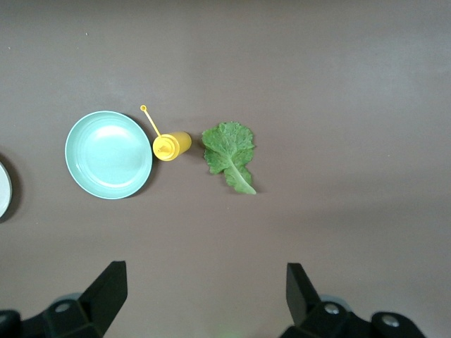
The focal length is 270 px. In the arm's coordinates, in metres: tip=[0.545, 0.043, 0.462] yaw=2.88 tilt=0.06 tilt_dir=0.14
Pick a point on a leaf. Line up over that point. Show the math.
Leaf: at (229, 146)
Spot straight below the gripper: (230, 169)
Offset right in the image ≈ -0.004 m
Offset up in the image ≈ 0.052 m
Image right, in the arm's axes = (cos(yaw), sin(yaw)) = (cos(2.88), sin(2.88)) = (-0.966, 0.259)
Image up, in the arm's axes = (-sin(yaw), cos(yaw)) = (-0.259, -0.966)
Move = offset right × image right + offset up × image up = -0.004 × (-0.966, 0.259) + 0.052 × (-0.259, -0.966) = (-0.010, -0.051) m
New position = tip + move = (0.545, 0.043) + (-0.010, -0.051) = (0.535, -0.008) m
Distance to move = √((-0.010)² + (-0.051)²) = 0.052 m
Lined up before the move (within 0.02 m)? 0.052 ≥ 0.02, so no
